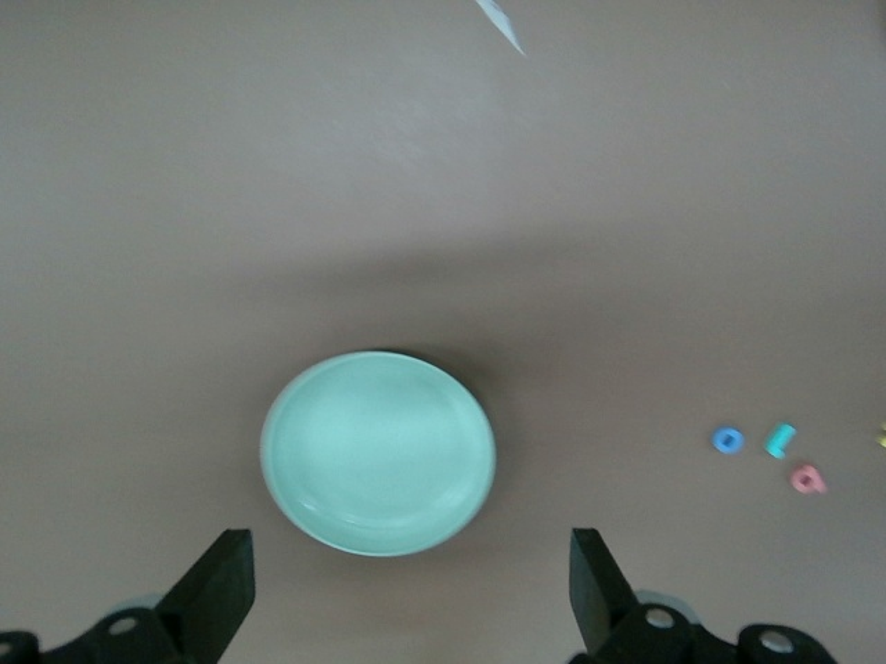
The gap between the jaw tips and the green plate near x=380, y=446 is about 33.0cm.
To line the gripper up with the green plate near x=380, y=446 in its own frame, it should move 5.1cm left and 6.5cm down.
